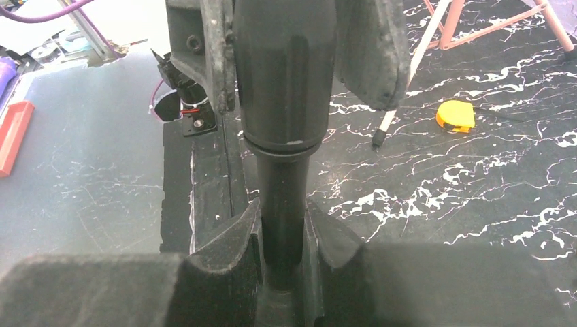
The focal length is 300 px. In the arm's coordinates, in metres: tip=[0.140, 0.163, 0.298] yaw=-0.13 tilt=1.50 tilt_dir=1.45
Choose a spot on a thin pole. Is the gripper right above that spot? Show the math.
Thin pole: at (282, 197)
Where the gripper would land: (285, 204)
Gap right in the image ≈ 0.005 m
Gap up in the image ≈ -0.021 m (measured parallel to the ground, though from here the point appears above the landing spot)
Image right, in the arm's axes = (cos(yaw), sin(yaw)) = (cos(-0.13), sin(-0.13)) = (0.992, -0.130)
Image up, in the arm's axes = (-sin(yaw), cos(yaw)) = (0.130, 0.992)
Move = gap right × image right + gap up × image up = 0.005 × (0.992, -0.130) + (-0.021) × (0.130, 0.992) = (0.002, -0.021) m
New position = tip + move = (0.140, 0.163) + (0.002, -0.021) = (0.142, 0.142) m
Distance to move = √(0.002² + (-0.021)²) = 0.021 m
Lined up (within 0.02 m)? 0.021 ≥ 0.02, so no
